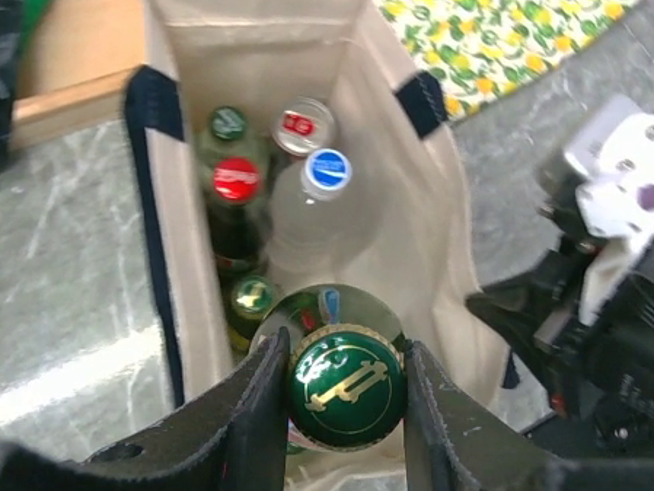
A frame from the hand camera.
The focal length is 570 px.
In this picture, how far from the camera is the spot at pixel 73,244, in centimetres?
55.6cm

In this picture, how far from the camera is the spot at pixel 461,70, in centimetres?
64.9cm

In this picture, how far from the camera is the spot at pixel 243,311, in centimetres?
38.3cm

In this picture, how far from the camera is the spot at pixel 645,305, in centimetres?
23.2cm

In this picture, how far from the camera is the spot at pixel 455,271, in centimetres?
36.4cm

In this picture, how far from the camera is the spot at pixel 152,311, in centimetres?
55.1cm

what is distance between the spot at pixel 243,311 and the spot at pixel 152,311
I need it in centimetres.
20.2cm

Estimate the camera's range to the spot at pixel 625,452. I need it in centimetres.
57.5cm

